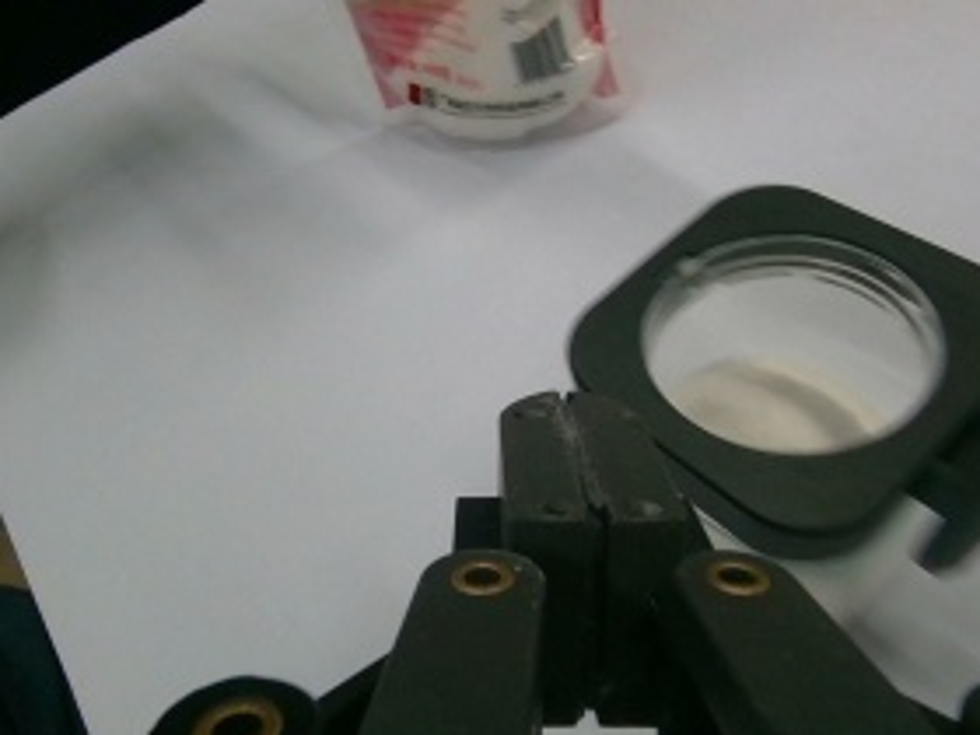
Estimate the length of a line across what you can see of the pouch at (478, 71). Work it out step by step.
Real size ≈ 10.9 cm
Endpoints: (372, 71), (614, 71)
Size in the image = 614 − 372 = 242 px
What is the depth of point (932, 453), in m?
0.13
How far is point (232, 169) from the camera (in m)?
0.38
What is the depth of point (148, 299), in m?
0.34
